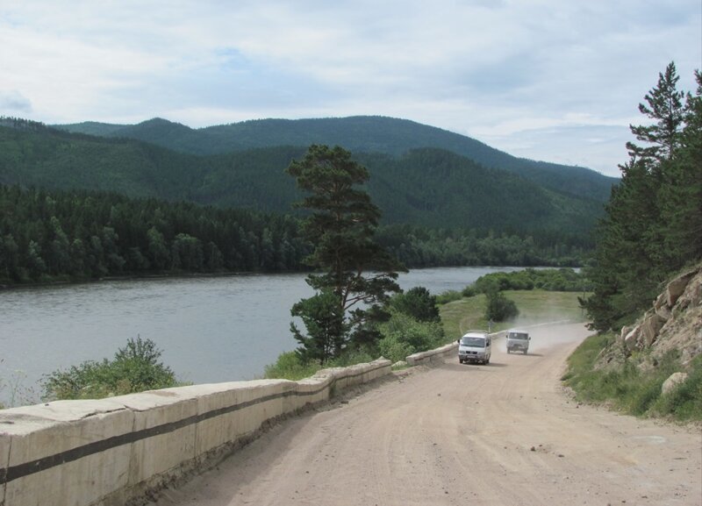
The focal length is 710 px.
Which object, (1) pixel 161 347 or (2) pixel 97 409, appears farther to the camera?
(1) pixel 161 347

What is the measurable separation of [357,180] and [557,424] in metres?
29.9

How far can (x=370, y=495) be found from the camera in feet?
24.3

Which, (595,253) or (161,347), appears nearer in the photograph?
(161,347)

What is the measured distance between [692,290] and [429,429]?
36.7ft

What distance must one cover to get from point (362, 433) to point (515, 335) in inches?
1636

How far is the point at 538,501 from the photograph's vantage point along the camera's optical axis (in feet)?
24.7

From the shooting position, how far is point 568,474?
349 inches

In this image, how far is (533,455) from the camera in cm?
1013

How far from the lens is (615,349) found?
25.0 meters

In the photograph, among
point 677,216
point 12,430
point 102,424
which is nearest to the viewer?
point 12,430

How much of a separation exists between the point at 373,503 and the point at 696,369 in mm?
9438

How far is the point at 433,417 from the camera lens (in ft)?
47.3

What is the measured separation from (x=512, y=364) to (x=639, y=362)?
71.0ft

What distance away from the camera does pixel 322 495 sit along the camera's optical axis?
732 centimetres

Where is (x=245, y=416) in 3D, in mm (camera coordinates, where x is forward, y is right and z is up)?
(9523, -1422, -2206)

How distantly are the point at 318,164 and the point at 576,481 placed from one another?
115ft

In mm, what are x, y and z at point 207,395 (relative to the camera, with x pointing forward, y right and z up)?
(7910, -1602, -1587)

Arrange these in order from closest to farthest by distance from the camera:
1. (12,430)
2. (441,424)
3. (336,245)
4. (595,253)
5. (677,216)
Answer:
(12,430), (441,424), (677,216), (336,245), (595,253)

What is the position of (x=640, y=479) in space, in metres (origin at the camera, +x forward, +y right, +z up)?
(8.77, 3.58, -2.80)

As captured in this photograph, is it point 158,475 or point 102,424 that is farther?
point 158,475

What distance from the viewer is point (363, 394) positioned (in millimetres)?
19047

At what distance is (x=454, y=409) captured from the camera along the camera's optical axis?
1677 centimetres
